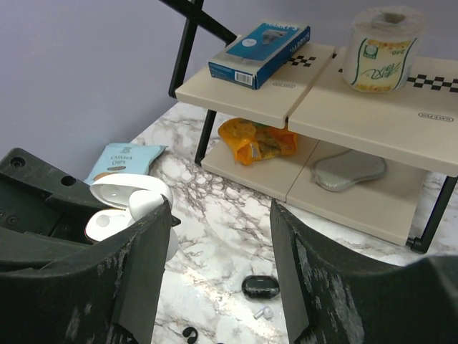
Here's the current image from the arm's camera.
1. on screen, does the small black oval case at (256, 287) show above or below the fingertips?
below
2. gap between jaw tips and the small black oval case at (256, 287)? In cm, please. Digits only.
38.1
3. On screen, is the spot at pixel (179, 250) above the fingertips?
no
